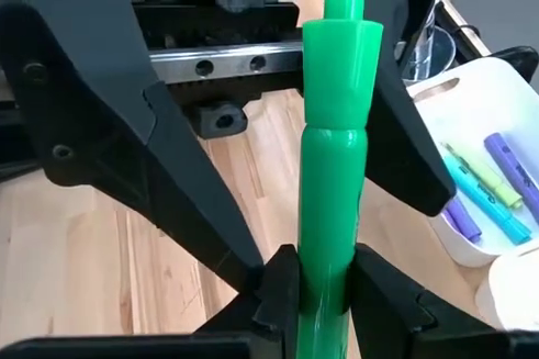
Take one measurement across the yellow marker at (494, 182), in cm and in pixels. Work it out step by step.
Real span ~ 9.9 cm
Edges: (453, 144), (519, 206)
Span in the image = sqrt((519 - 453)**2 + (206 - 144)**2) = 91 px
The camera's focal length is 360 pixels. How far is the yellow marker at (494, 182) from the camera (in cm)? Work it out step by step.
Depth = focal length * real span / span in the image = 360 * 9.9 / 91 = 39.2 cm
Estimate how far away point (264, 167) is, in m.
0.472
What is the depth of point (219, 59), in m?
0.120
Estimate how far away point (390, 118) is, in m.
0.104
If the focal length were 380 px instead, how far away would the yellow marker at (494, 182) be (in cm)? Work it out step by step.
Depth = focal length * real span / span in the image = 380 * 9.9 / 91 = 41.3 cm
